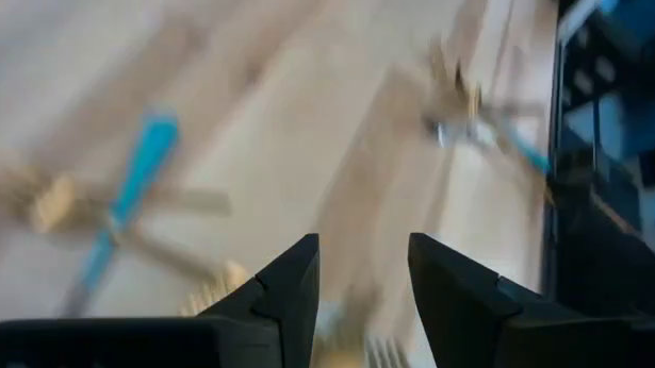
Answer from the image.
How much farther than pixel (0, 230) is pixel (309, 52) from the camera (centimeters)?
Roughly 13.4 centimeters
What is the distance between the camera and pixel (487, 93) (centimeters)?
Roughly 41.1 centimeters
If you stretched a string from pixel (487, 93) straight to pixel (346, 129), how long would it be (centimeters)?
Roughly 22.2 centimeters
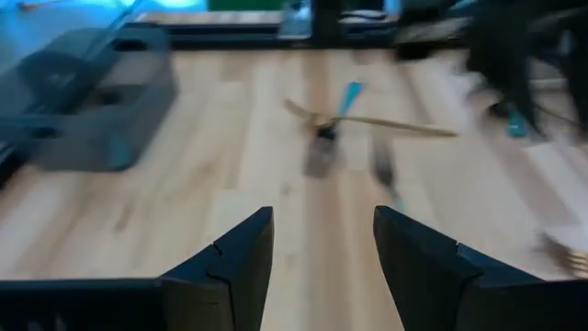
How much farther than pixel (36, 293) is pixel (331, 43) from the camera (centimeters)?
Roughly 48.5 centimeters
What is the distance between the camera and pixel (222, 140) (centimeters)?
Roughly 35.9 centimeters
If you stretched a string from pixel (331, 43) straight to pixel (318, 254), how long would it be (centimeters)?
Roughly 39.6 centimeters
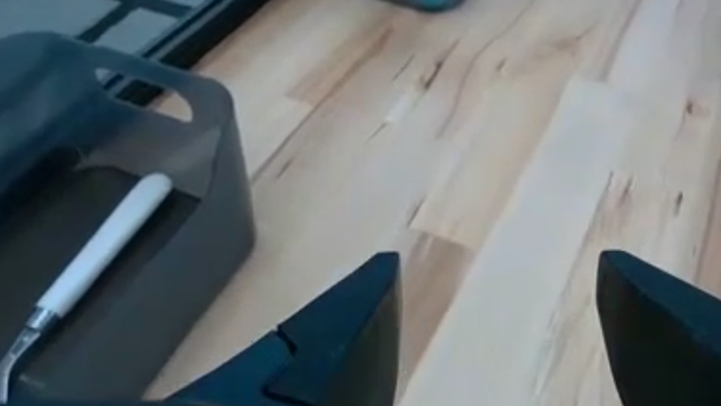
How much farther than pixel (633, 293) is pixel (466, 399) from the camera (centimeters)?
Roughly 16.7 centimeters
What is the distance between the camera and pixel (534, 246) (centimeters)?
Roughly 29.5 centimeters
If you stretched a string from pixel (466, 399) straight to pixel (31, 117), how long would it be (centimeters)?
Roughly 24.9 centimeters
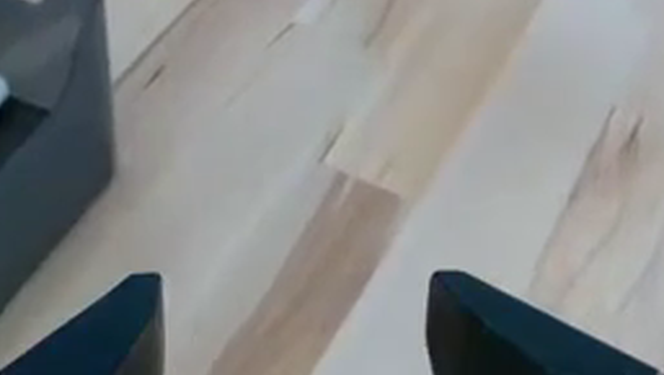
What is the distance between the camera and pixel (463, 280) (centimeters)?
Roughly 10.6 centimeters
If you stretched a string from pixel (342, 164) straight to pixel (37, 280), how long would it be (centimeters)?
Roughly 11.6 centimeters
